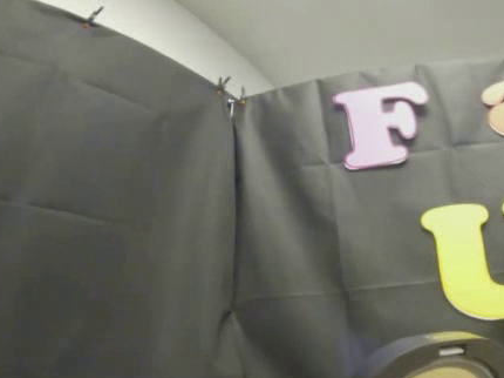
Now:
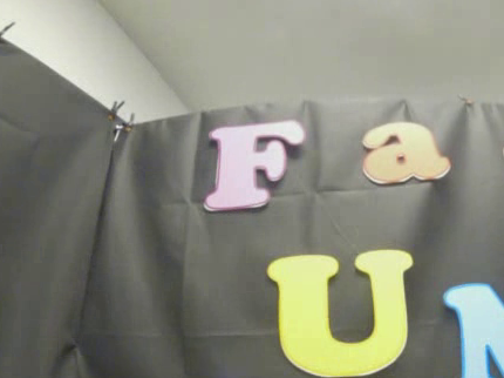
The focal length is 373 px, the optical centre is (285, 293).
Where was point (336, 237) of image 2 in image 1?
[479, 188]
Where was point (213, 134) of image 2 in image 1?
[337, 99]
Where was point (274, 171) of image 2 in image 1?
[407, 130]
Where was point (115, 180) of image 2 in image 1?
[244, 148]
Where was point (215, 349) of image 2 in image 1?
[381, 302]
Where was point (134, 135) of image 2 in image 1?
[251, 106]
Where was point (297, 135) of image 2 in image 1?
[420, 95]
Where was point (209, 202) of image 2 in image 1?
[349, 162]
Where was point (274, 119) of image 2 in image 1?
[393, 81]
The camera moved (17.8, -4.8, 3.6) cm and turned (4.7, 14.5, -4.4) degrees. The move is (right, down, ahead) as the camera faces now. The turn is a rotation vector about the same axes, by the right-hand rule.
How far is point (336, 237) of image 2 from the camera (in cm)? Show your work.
Same point in image 1: (479, 188)
Lens distortion: too large to triangulate
Estimated depth ≈ 98.9 cm
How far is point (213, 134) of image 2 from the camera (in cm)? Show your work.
Same point in image 1: (337, 99)
Lens distortion: too large to triangulate
Estimated depth ≈ 116.7 cm
